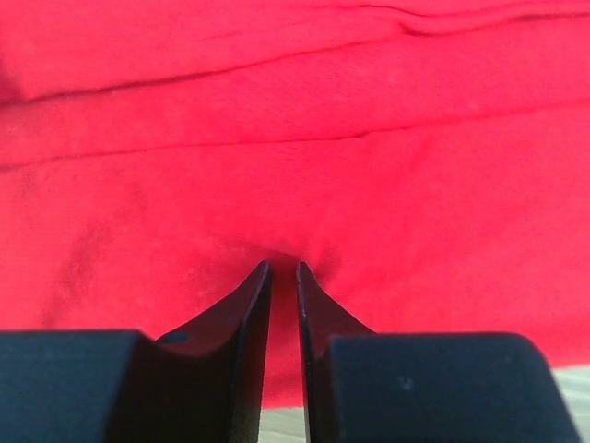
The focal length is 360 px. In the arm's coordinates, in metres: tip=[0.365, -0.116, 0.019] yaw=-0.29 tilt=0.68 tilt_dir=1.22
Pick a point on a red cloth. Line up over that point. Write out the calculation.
Red cloth: at (396, 145)
Spot straight below the gripper: (281, 263)
Offset right in the picture ≈ 0.050 m
Offset up in the picture ≈ 0.050 m
Picture right, in the arm's axes = (cos(yaw), sin(yaw)) = (cos(-0.29), sin(-0.29)) = (0.958, -0.286)
Picture up, in the arm's axes = (-sin(yaw), cos(yaw)) = (0.286, 0.958)
Move = offset right · picture right + offset up · picture up = 0.050 · (0.958, -0.286) + 0.050 · (0.286, 0.958) = (0.062, 0.034) m
Target = tip + move = (0.365, -0.116) + (0.062, 0.034) = (0.427, -0.082) m
Length of the move = √(0.062² + 0.034²) = 0.071 m
Lined up before the move (within 0.02 m)? 0.071 ≥ 0.02, so no
